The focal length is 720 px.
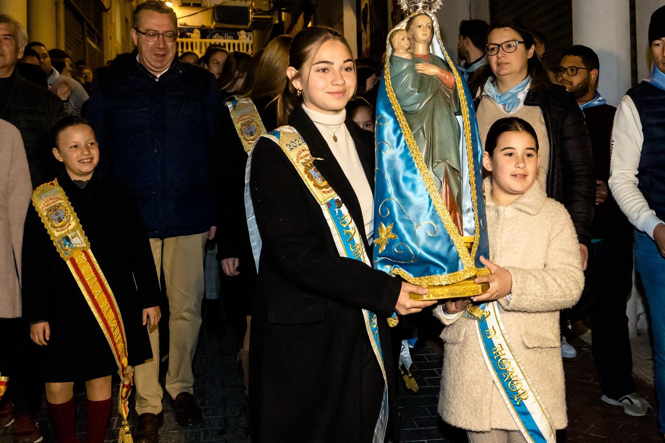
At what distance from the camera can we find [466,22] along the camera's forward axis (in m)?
6.19

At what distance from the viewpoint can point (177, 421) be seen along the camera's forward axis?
473 cm

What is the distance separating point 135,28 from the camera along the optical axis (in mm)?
4592

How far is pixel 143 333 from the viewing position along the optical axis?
4.16 metres

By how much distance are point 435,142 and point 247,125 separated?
196 centimetres

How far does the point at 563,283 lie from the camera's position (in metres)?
2.82

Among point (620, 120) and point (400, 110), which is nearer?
point (400, 110)

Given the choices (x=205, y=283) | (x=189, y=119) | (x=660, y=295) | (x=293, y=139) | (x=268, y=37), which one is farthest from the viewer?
(x=268, y=37)

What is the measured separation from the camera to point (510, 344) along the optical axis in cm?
290

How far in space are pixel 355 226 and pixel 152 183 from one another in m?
2.37

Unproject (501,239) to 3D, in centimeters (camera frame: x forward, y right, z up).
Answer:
(294, 69, -7)

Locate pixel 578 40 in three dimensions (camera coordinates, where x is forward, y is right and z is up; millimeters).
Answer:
(6430, 2190, 1614)

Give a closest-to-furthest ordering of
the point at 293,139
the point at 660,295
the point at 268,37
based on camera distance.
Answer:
the point at 293,139
the point at 660,295
the point at 268,37

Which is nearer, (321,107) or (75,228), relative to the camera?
(321,107)

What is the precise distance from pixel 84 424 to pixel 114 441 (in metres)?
0.48

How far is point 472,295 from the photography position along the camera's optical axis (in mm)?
2558

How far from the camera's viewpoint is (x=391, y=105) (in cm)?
274

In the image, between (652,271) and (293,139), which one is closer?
(293,139)

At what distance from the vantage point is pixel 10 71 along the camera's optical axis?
194 inches

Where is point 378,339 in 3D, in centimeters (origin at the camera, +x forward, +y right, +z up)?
(263, 17, -43)

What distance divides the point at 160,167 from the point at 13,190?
937 mm

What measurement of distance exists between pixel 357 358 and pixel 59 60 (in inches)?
295

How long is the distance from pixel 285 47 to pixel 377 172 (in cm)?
191
